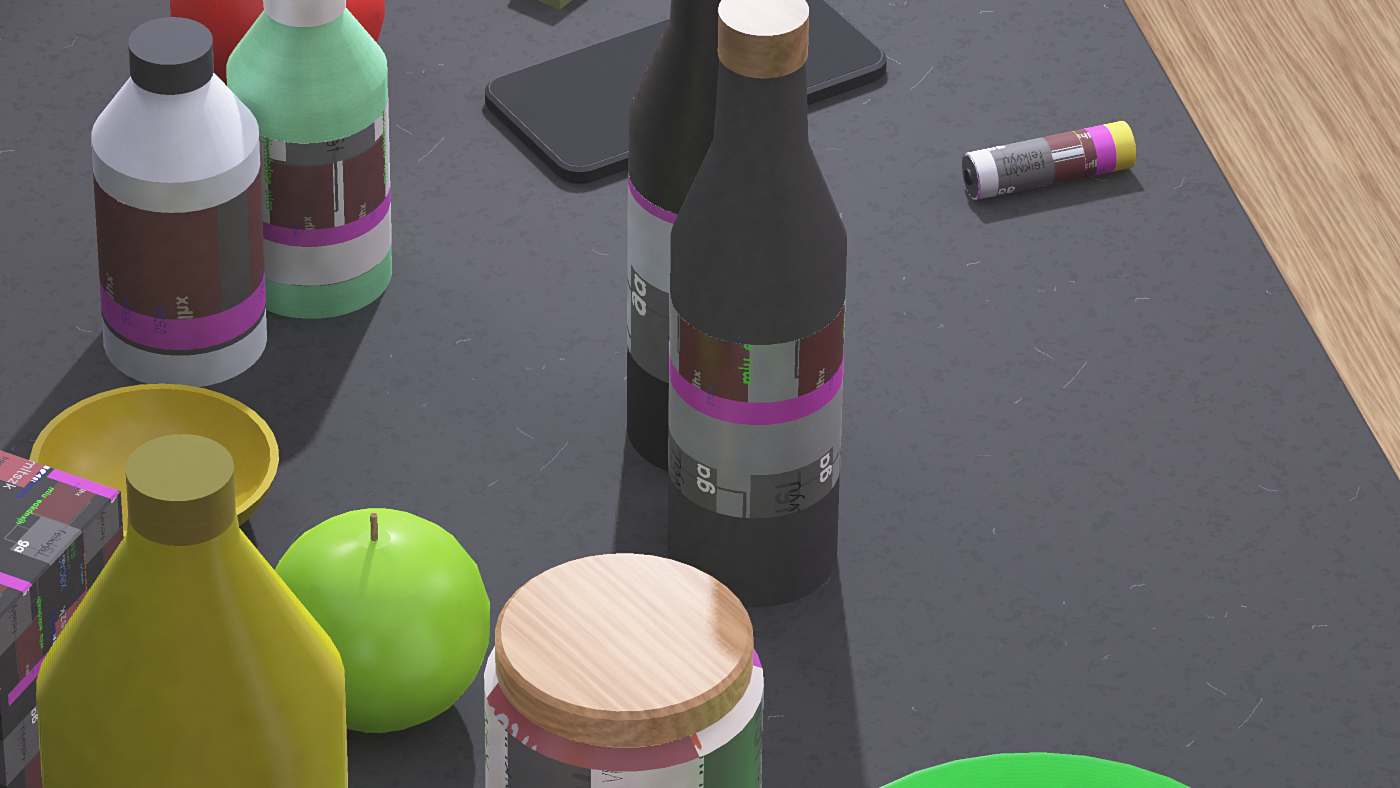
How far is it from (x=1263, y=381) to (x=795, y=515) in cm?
22.0

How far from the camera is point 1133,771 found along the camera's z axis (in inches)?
80.82

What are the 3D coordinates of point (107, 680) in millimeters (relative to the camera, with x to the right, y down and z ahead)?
(-166, 80, 1716)

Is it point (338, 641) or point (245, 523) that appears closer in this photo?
point (338, 641)

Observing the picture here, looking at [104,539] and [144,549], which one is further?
[104,539]

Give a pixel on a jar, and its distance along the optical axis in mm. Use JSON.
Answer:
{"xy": [623, 680], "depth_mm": 1921}

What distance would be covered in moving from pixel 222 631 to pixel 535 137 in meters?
0.669

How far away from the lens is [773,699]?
2.105 metres

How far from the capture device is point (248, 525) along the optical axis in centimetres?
217.7

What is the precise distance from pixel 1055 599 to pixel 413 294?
29.0 cm

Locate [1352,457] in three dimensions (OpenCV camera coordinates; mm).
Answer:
(235, 23, 2215)

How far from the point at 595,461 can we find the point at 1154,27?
157.3cm

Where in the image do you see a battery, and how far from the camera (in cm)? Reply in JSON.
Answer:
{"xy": [1048, 160], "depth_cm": 233.4}

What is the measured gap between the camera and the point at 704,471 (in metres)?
2.114

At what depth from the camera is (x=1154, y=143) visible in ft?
7.773

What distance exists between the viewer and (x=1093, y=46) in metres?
2.421

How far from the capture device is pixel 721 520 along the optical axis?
2.123 m

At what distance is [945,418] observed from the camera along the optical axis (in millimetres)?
2231

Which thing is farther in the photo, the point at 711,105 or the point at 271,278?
the point at 271,278
